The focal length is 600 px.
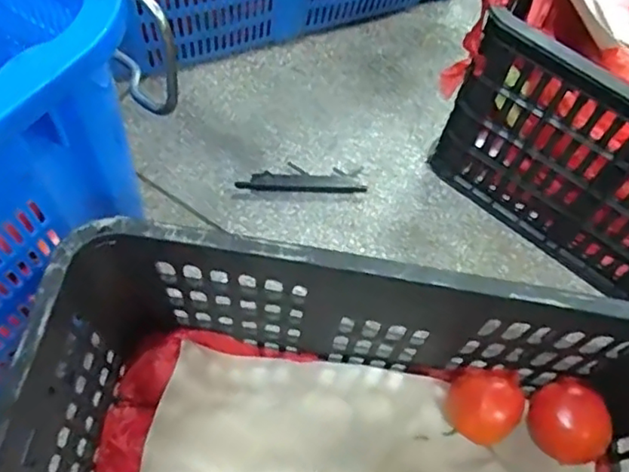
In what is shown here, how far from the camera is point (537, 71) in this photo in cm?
59.6

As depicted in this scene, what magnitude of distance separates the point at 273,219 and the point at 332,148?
134 mm

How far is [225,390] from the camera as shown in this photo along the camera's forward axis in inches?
22.81

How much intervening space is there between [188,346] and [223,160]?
274mm

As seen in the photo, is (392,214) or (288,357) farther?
(392,214)

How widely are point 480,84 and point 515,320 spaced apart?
299mm

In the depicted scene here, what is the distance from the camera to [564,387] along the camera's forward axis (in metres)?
0.542

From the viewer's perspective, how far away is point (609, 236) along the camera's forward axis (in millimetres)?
675

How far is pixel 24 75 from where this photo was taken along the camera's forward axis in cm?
36.0

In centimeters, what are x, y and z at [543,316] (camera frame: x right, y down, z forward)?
(17.0, 6.0, 44.9)

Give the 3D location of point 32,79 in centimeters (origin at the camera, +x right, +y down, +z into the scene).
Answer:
(-16.9, -9.4, 36.2)

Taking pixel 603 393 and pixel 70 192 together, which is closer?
pixel 70 192

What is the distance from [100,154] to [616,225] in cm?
53.3

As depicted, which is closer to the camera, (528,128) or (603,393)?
(603,393)

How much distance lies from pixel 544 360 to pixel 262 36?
1.901ft

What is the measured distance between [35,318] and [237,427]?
0.243m

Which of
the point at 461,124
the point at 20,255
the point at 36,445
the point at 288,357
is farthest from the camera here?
the point at 461,124

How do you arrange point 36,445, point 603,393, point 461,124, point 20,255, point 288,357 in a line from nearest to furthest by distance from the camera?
point 36,445
point 20,255
point 603,393
point 288,357
point 461,124

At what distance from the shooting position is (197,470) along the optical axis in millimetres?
539

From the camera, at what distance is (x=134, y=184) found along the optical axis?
0.582m

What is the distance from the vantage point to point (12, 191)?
41.0cm

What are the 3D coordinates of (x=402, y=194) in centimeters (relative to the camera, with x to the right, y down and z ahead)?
(11.2, -5.2, 77.2)

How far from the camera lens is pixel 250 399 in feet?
1.904
